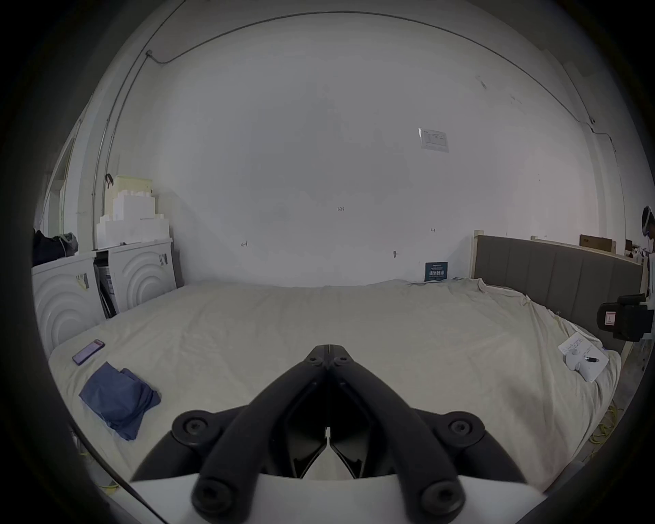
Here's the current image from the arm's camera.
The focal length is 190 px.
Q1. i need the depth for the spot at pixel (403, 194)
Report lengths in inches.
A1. about 44.1 inches

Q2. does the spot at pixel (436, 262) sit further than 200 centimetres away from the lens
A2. nope

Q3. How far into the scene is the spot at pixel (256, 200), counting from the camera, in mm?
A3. about 1167 millimetres

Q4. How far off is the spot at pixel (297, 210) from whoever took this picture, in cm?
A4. about 116.8 centimetres

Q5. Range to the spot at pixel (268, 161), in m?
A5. about 1.118 metres

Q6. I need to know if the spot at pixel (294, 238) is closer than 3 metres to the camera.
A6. yep

